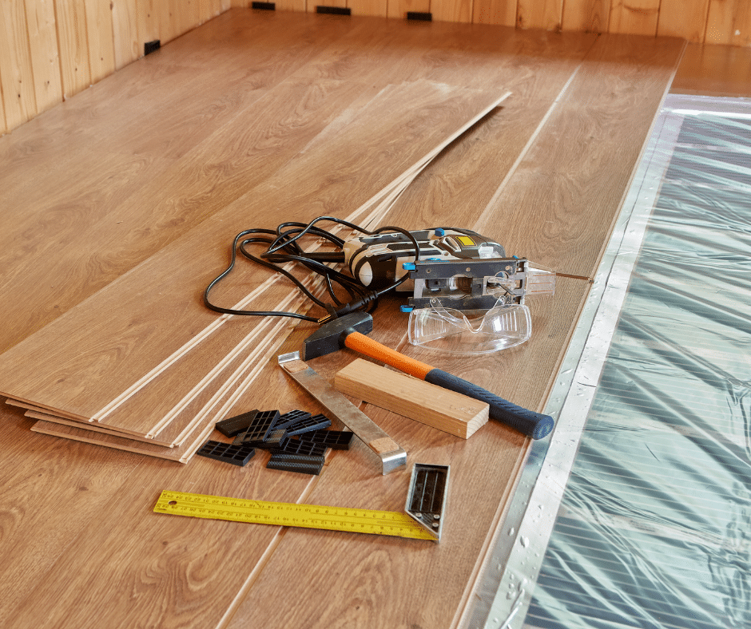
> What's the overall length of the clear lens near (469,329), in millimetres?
My estimate is 141 millimetres.
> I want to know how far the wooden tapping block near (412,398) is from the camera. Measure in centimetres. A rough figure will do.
It's about 121 centimetres away.
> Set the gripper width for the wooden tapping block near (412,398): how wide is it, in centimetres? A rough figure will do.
About 4 centimetres across.
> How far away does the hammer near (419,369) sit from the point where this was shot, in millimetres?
About 1258 millimetres.
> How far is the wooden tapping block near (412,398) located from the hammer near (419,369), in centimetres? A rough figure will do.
approx 5 centimetres
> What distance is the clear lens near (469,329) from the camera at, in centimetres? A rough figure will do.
The depth is 136 centimetres.
